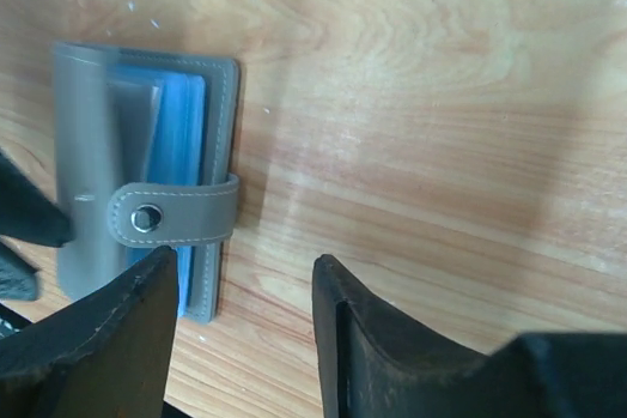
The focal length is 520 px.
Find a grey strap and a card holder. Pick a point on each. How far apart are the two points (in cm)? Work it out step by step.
Grey strap: pixel (162, 214), depth ~ 16.7 cm
Card holder: pixel (144, 101), depth ~ 18.2 cm
Gap across the image ~ 4.1 cm
Depth gap = 18.2 - 16.7 = 1.5 cm
Distance = sqrt(gap across the image**2 + depth gap**2) = sqrt(4.1**2 + 1.5**2) = 4.4 cm
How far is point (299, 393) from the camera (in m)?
0.195
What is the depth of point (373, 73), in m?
0.163
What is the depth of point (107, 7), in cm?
21.2
